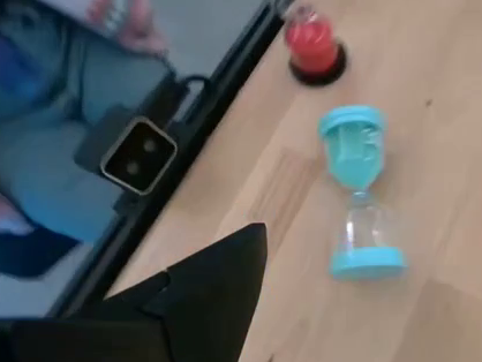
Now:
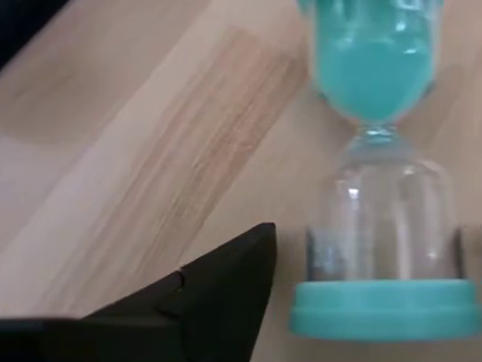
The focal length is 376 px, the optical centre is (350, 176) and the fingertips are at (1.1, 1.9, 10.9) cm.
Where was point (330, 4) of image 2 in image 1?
[336, 139]
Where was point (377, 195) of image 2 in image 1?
[357, 222]
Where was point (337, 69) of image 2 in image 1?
[339, 168]
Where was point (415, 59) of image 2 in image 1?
[370, 162]
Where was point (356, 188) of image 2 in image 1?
[348, 219]
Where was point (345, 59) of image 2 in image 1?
[341, 164]
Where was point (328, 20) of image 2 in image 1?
[334, 145]
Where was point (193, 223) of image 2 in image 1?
[276, 244]
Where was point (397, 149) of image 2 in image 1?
[366, 200]
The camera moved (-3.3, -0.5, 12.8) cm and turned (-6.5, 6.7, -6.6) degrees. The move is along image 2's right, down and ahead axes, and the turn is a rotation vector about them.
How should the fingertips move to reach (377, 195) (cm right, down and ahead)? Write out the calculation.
Match in image 1: (357, 222)
Lens distortion: small
Corrected for the turn = (357, 222) rotated by (6.5, -6.7, 6.6) degrees = (310, 177)
Disparity in x = 310 − 377 = -67 px
Pixels from centre = 310 − 350 = -40 px
Depth = (focal length × move right − pixels from centre × move ahead) ÷ disparity = (376 × (-3.3) − (-40) × 12.8) ÷ (-67) = (-1240.8 − (-512)) ÷ (-67) = -728.8 ÷ (-67) = 10.9 cm
Right of the camera = (x − centre x) × depth ÷ focal length = (377 − 350) × 10.9 ÷ 376 = 0.8 cm
Down from the camera = (y − centre y) × depth ÷ focal length = (195 − 176) × 10.9 ÷ 376 = 0.6 cm
From the fingertips = (right, down, depth) − fingertips = (0.8, 0.6, 10.9) − (1.1, 1.9, 10.9) = (-0.3, -1.3, 0.0) cm
Would the fingertips close on that exact spot? maybe
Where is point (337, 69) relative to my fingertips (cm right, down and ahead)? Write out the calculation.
Match in image 1: (339, 168)
Lens distortion: small
Corrected for the turn = (339, 168) rotated by (6.5, -6.7, 6.6) degrees = (298, 121)
Disparity in y = 121 − 69 = 52 px
Pixels from centre = 121 − 176 = -55 px
Depth = (focal length × move down − pixels from centre × move ahead) ÷ disparity = (376 × (-0.5) − (-55) × 12.8) ÷ 52 = (-188 − (-704)) ÷ 52 = 516 ÷ 52 = 9.9 cm
Right of the camera = (x − centre x) × depth ÷ focal length = (337 − 350) × 9.9 ÷ 376 = -0.3 cm
Down from the camera = (y − centre y) × depth ÷ focal length = (69 − 176) × 9.9 ÷ 376 = -2.8 cm
From the fingertips = (right, down, depth) − fingertips = (-0.3, -2.8, 9.9) − (1.1, 1.9, 10.9) = (-1.4, -4.7, -1.0) cm
Would the fingertips close on that exact spot? no
